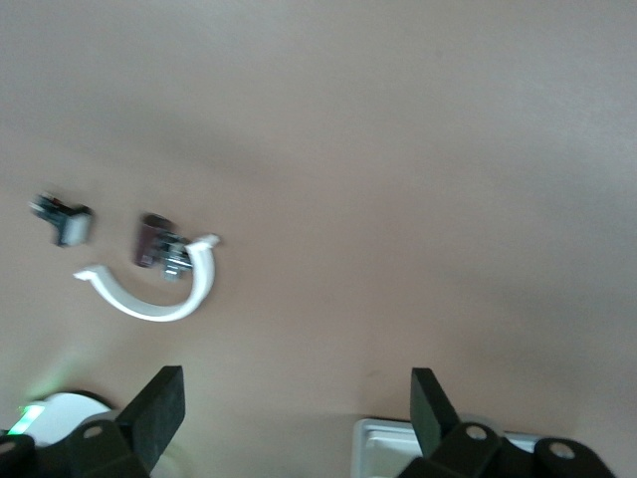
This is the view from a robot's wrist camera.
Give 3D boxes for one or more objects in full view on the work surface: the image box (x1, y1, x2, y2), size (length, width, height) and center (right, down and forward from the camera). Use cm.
- white curved plastic part: [74, 235, 220, 322], [20.1, 9.5, 2.3], [-20.0, 5.9, 49.1] cm
- small black connector: [30, 193, 94, 247], [7.1, 4.9, 2.9], [-31.6, -2.8, 47.1] cm

